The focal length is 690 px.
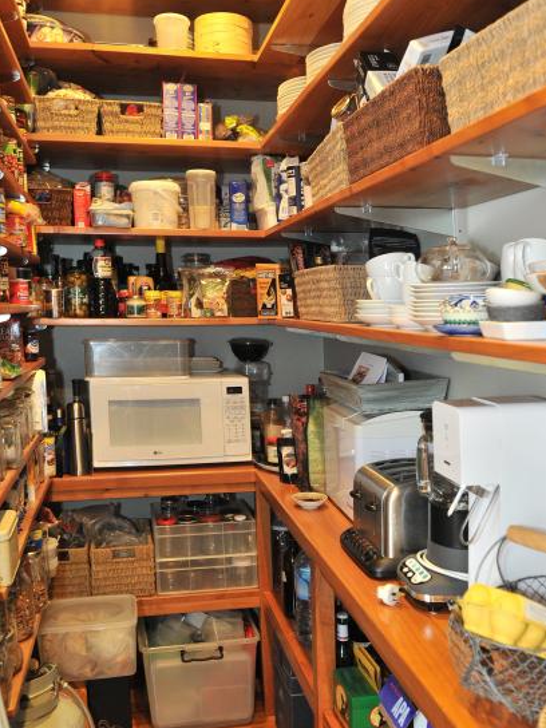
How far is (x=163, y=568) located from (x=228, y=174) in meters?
1.69

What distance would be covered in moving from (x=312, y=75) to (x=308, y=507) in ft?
4.22

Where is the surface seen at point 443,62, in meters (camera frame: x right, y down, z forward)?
(0.29, -0.51, 1.18)

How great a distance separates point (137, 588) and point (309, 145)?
1759 mm

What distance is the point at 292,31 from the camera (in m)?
2.26

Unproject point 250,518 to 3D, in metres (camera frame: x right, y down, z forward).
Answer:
(-0.08, 0.59, 2.66)

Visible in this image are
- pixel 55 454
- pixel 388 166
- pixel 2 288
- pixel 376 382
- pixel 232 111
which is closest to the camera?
pixel 388 166

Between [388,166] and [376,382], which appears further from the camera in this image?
[376,382]

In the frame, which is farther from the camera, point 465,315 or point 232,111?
point 232,111

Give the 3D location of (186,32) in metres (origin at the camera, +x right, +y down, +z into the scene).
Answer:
(-0.33, -1.25, 2.59)

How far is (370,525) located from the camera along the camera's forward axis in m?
1.66

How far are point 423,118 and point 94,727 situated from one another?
197 cm

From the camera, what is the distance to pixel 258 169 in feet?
8.80

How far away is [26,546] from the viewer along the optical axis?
6.65 feet

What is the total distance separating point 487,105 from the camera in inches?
41.6

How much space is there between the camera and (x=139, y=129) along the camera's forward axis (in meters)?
2.59

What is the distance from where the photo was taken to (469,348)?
1.11 m

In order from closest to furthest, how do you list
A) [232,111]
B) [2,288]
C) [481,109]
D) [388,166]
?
[481,109]
[388,166]
[2,288]
[232,111]

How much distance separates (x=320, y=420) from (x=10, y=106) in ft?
4.53

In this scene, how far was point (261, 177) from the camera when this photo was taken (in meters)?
2.68

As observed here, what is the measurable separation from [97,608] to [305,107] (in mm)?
1820

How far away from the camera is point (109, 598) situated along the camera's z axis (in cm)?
246

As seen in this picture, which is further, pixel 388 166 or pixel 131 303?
pixel 131 303
